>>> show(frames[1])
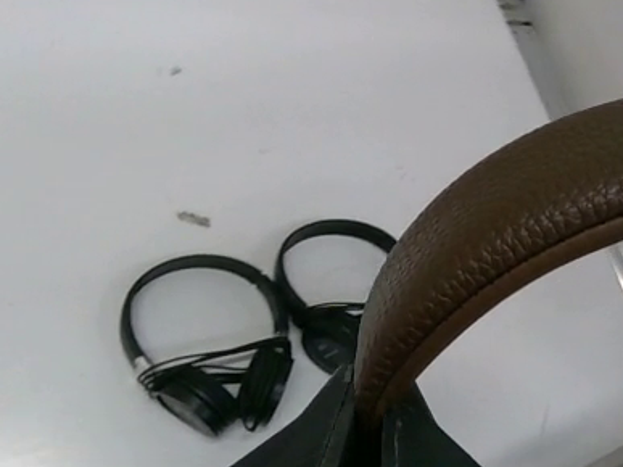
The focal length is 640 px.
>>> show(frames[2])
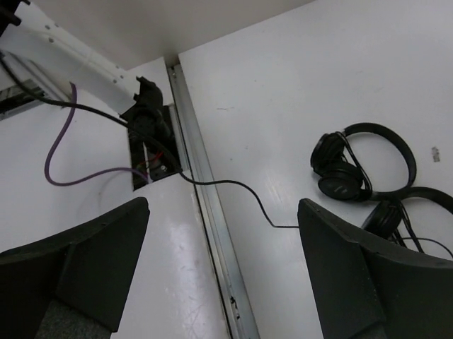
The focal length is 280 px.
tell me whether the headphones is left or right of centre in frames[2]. Right
